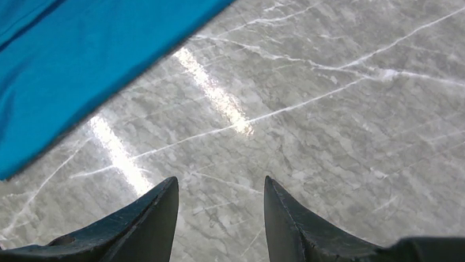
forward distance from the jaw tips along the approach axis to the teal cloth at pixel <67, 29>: 255 millimeters
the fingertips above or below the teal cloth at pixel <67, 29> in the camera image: below
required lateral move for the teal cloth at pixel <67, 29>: left
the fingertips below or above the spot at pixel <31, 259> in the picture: above
